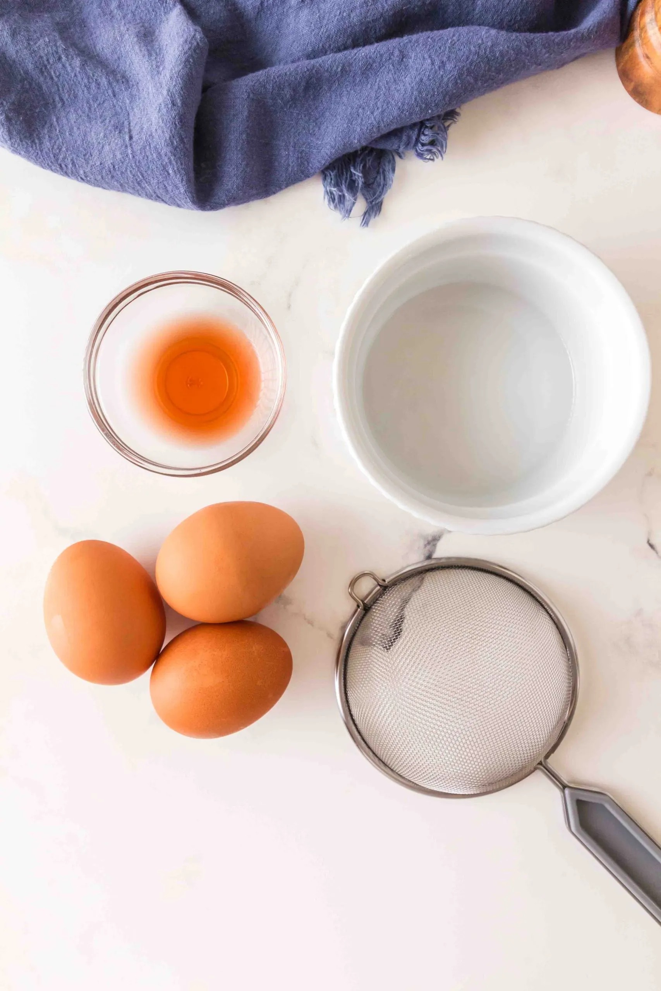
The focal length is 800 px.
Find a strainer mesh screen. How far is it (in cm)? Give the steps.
Position in the image: (459, 680)
Endpoints: (378, 600), (538, 759)
Size in the image = √((538 - 378)² + (759 - 600)²) = 226 px
Actual size ≈ 8.6 cm
Distance from the camera = focal length · actual size / size in the image = 800 · 8.6 / 226 = 30.4 cm
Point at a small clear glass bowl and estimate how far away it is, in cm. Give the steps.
Position in the image: (131, 341)
Endpoints: (155, 470), (196, 271)
Size in the image = √((196 - 155)² + (470 - 271)²) = 203 px
Actual size ≈ 7.6 cm
Distance from the camera = focal length · actual size / size in the image = 800 · 7.6 / 203 = 30.0 cm
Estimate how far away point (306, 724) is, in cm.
30.7
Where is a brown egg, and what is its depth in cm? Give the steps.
Position in the image: (229, 561)
Endpoints: (160, 590), (299, 530)
Size in the image = √((299 - 160)² + (590 - 530)²) = 151 px
Actual size ≈ 5.1 cm
Distance from the camera = focal length · actual size / size in the image = 800 · 5.1 / 151 = 27.0 cm
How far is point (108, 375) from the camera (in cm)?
30.4
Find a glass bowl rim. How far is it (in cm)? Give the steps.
Position in the image: (105, 328)
Endpoints: (149, 471), (198, 273)
Size in the image = √((198 - 149)² + (471 - 273)²) = 204 px
Actual size ≈ 7.5 cm
Distance from the camera = focal length · actual size / size in the image = 800 · 7.5 / 204 = 29.4 cm
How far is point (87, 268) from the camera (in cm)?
30.2
